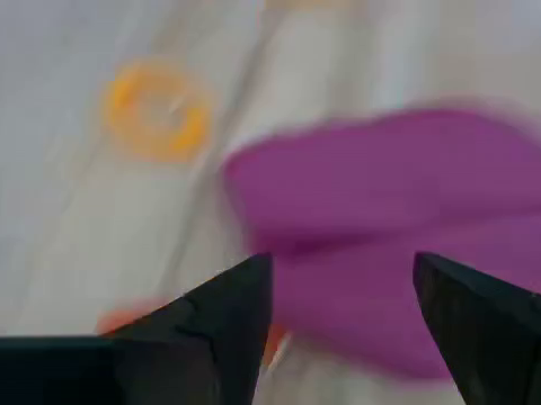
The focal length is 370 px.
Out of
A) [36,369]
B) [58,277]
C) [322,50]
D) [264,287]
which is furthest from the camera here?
[322,50]

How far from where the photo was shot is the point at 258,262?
3.72 inches

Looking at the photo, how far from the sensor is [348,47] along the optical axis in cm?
24.7

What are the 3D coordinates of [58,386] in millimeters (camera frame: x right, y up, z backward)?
(-20, -18, -36)

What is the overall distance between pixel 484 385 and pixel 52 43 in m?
0.239

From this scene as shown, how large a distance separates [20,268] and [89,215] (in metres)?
0.035

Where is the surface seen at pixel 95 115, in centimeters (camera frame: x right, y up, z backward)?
(-8.9, 4.5, -19.4)

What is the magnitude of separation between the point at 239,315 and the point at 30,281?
0.134 metres

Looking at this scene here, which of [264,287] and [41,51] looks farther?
[41,51]

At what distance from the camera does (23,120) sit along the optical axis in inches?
7.25

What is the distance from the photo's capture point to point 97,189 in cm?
18.2

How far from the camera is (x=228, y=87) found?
217mm

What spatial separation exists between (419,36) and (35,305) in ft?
0.956

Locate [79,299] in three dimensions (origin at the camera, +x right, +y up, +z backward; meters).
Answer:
(-0.083, -0.042, -0.164)

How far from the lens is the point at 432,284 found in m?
0.090

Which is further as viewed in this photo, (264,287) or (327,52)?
(327,52)

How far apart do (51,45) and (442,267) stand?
218 mm

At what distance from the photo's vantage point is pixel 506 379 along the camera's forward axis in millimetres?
62

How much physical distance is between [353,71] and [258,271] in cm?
19.3

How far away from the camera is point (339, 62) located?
24.1 centimetres

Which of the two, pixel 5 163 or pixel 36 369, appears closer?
pixel 36 369

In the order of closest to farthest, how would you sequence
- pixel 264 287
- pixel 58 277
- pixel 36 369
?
pixel 36 369 < pixel 264 287 < pixel 58 277

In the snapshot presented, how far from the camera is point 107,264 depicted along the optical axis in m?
0.170
